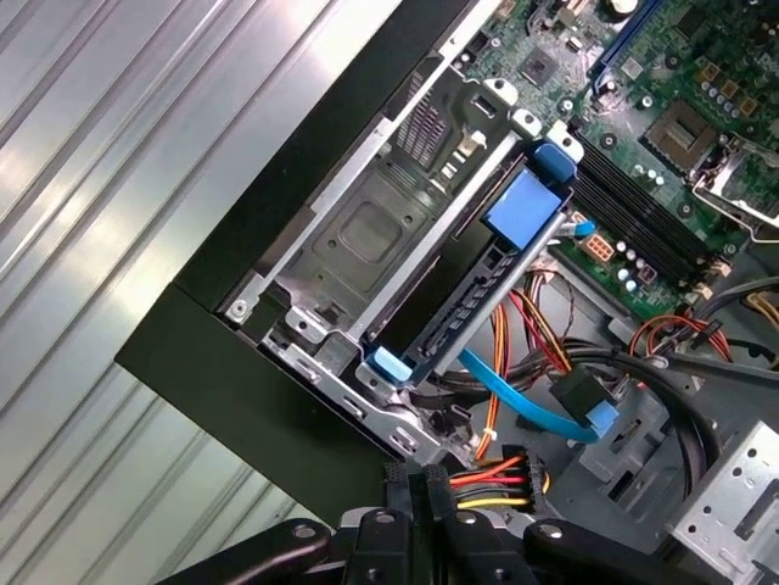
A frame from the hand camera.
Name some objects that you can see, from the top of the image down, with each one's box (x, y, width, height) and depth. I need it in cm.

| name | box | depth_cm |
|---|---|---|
| green motherboard | [463, 0, 316, 319] | 33.8 |
| silver metal bracket | [482, 78, 38, 29] | 19.4 |
| CPU socket | [645, 99, 73, 74] | 34.3 |
| silver metal bracket | [511, 108, 32, 32] | 19.3 |
| silver metal bracket | [545, 121, 39, 42] | 19.4 |
| black RAM slot | [575, 136, 136, 147] | 33.6 |
| silver metal bracket | [691, 146, 88, 98] | 33.5 |
| silver metal bracket | [285, 306, 45, 38] | 19.0 |
| silver metal bracket | [263, 336, 206, 128] | 18.3 |
| silver metal bracket | [355, 362, 44, 41] | 19.2 |
| black power connector | [550, 364, 66, 63] | 15.3 |
| silver metal bracket | [668, 422, 111, 163] | 19.8 |
| black power connector | [501, 445, 46, 71] | 17.7 |

